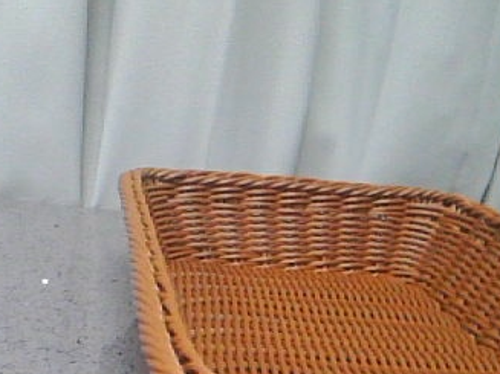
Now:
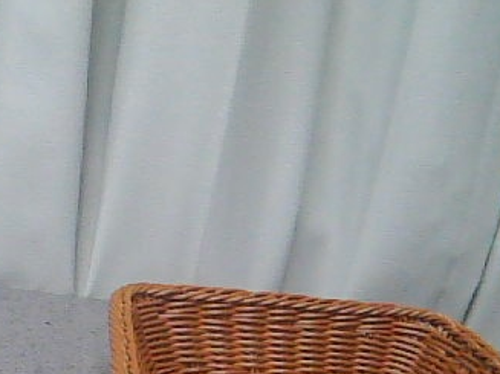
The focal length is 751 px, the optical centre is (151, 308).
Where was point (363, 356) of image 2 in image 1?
[375, 239]
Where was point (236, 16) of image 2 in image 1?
out of view
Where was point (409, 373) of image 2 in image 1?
[422, 253]
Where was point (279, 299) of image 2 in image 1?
[289, 182]
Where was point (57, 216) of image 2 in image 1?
[61, 120]
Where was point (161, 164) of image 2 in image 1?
[165, 63]
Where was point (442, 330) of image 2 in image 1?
[456, 208]
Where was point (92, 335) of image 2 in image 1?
[101, 235]
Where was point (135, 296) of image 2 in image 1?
[144, 179]
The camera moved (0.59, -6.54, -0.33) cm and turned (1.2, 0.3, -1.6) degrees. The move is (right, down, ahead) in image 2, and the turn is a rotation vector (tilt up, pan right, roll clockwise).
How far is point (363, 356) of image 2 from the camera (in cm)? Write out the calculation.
In image 1: (375, 239)
Lens distortion: small
Corrected for the turn = (375, 239) rotated by (-1.2, -0.3, 1.6) degrees = (372, 261)
Shift in y = 261 - 356 = -95 px
Pixels from centre = 261 - 308 = -47 px
Depth = (focal length * move down - pixels from centre * move ahead) / shift = (751 * (-6.54) - (-47) * (-0.33)) / (-95) = (-4911.54 - 15.51) / (-95) = -4927.05 / (-95) = 51.9 cm
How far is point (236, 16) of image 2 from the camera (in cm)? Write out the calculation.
In image 1: out of view, so can't triangulate
Estimated depth ~ 56.3 cm
